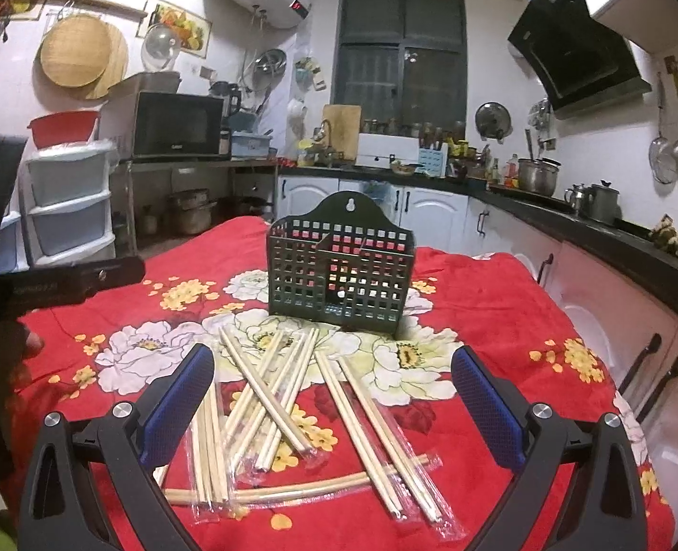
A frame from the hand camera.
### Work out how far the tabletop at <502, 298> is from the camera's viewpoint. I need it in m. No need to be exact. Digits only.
0.45

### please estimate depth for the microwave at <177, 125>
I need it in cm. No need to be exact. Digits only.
89

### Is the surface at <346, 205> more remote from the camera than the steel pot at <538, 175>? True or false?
false

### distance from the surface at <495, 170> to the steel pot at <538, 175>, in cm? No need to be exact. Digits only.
82

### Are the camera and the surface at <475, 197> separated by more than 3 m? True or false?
false

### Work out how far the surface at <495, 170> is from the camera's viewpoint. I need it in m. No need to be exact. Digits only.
1.86

